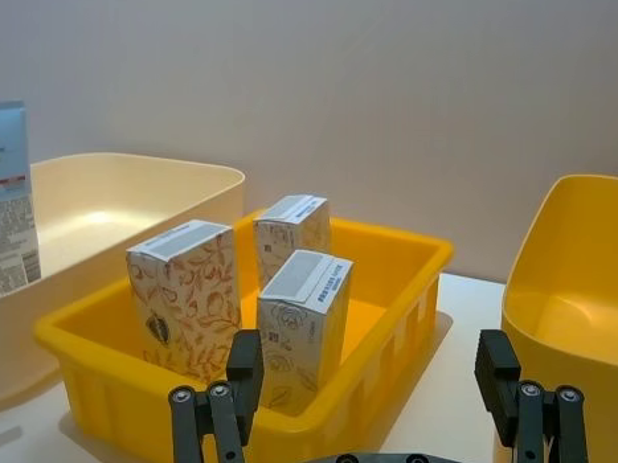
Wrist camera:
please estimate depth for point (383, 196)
Approx. 52.5 centimetres.
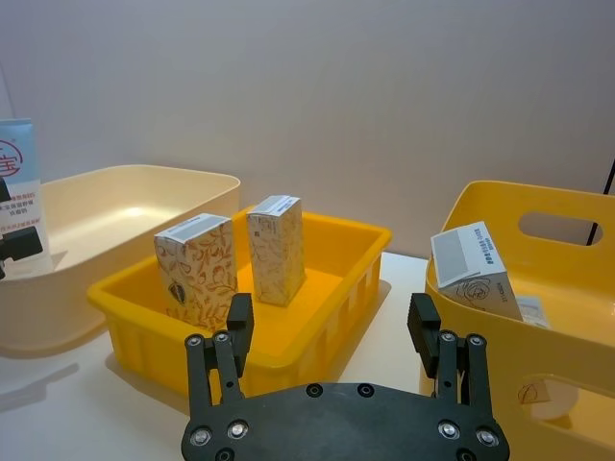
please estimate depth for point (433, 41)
Approx. 41.7 centimetres.
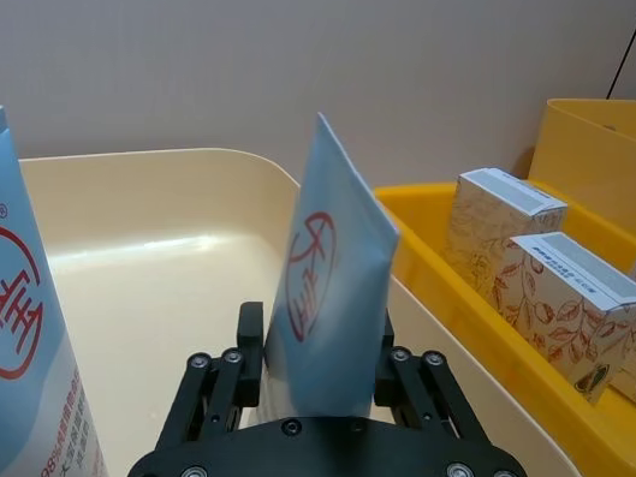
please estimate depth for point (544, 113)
Approx. 53.1 centimetres.
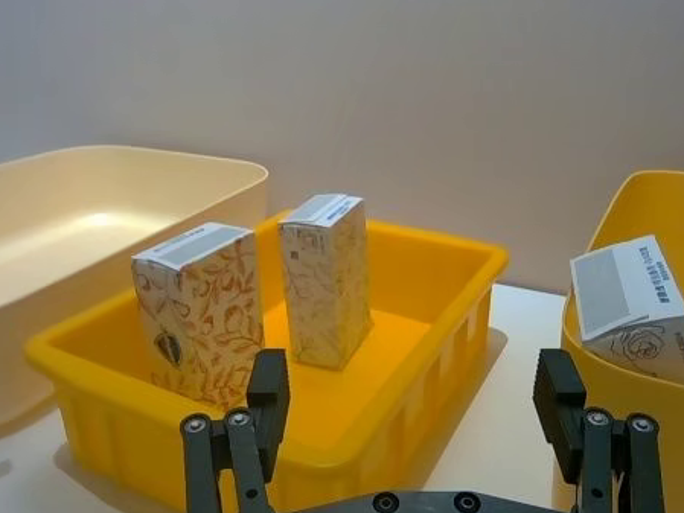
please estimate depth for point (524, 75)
Approx. 45.1 centimetres.
